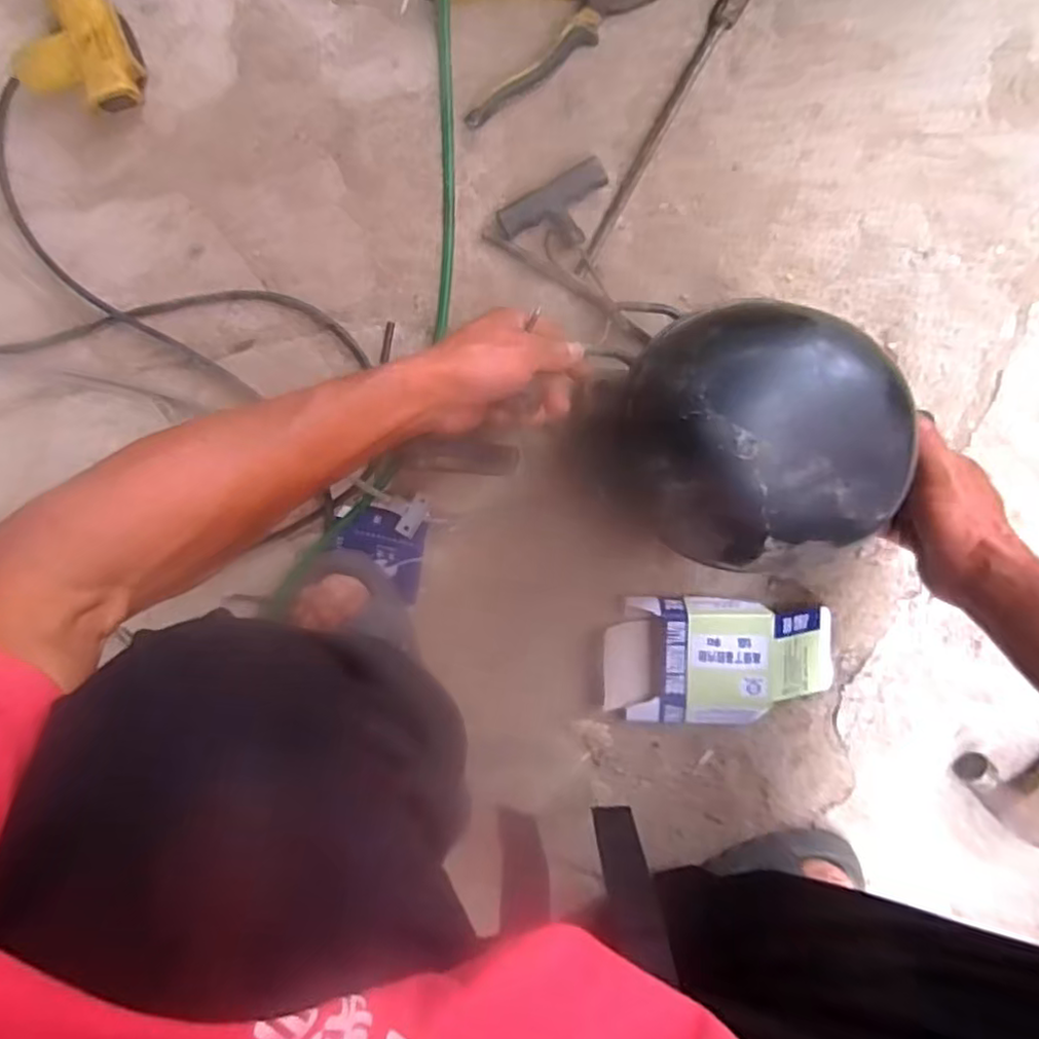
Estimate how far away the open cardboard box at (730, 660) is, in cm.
56.8
